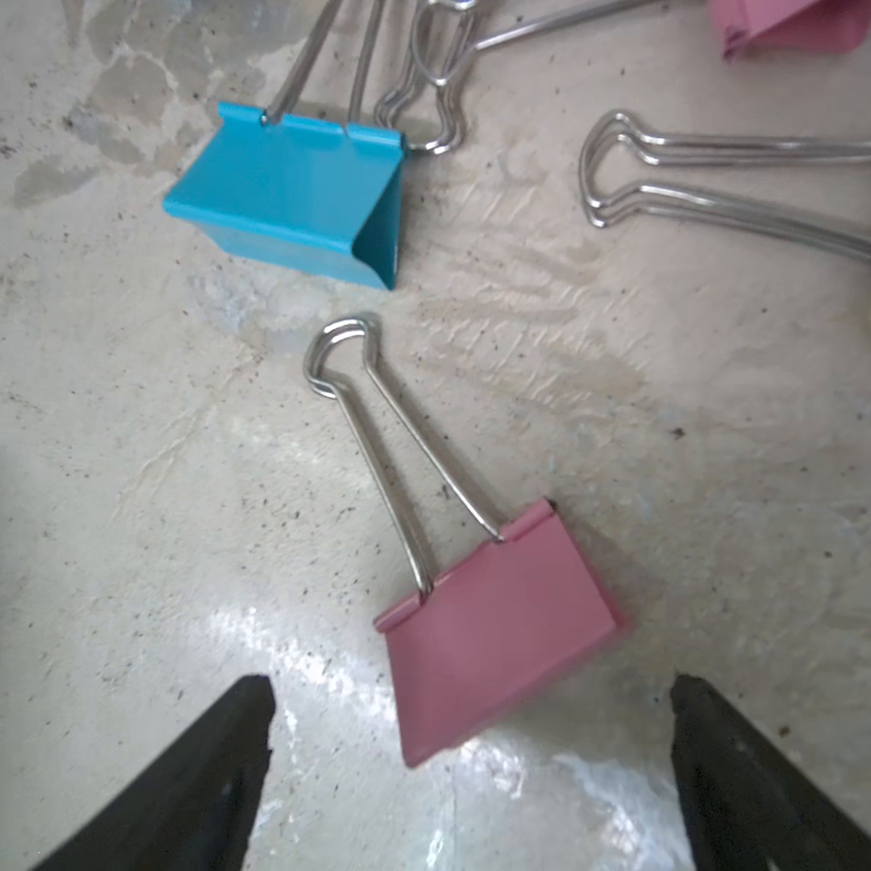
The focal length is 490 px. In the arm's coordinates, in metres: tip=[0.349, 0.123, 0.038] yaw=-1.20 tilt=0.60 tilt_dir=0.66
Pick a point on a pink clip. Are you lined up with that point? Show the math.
Pink clip: at (809, 34)
Going straight down, the gripper lands at: (475, 704)
Error right in the image ≈ 0.072 m
Error up in the image ≈ 0.132 m
Image right, in the arm's axes = (cos(yaw), sin(yaw)) = (cos(-1.20), sin(-1.20)) = (0.362, -0.932)
Image up, in the arm's axes = (-sin(yaw), cos(yaw)) = (0.932, 0.362)
Move = error right * image right + error up * image up = 0.072 * (0.362, -0.932) + 0.132 * (0.932, 0.362) = (0.149, -0.019) m
Goal = tip + move = (0.349, 0.123) + (0.149, -0.019) = (0.498, 0.104) m
Distance to move = sqrt(0.149^2 + (-0.019)^2) = 0.150 m
Lined up (within 0.02 m)? 0.150 >= 0.02, so no
